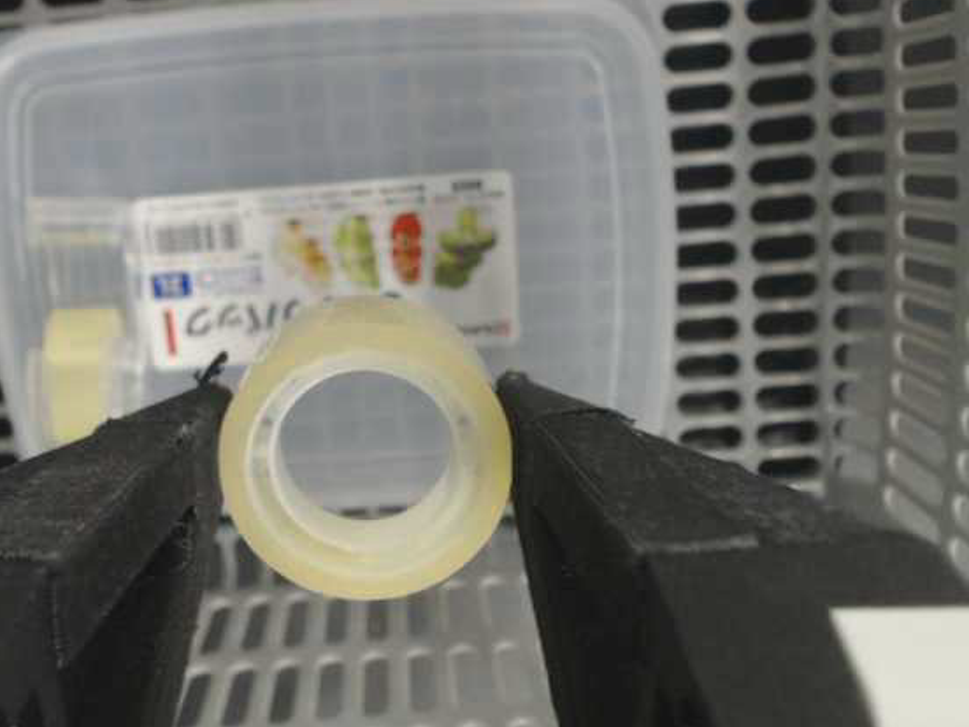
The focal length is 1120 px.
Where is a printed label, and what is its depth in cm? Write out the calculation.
Position in the image: (229, 260)
Opposite edges: (143, 284), (515, 256)
Apparent span = √((515 - 143)² + (284 - 256)²) = 373 px
Actual span ≈ 11.4 cm
Depth = focal length · actual span / apparent span = 1120 · 11.4 / 373 = 34.2 cm
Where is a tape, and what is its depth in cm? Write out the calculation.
Position in the image: (330, 554)
Opposite edges: (220, 447), (509, 447)
Apparent span = 509 - 220 = 289 px
Actual span ≈ 3.9 cm
Depth = focal length · actual span / apparent span = 1120 · 3.9 / 289 = 15.1 cm
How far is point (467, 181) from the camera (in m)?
0.33
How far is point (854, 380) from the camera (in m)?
0.42
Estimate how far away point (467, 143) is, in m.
0.33
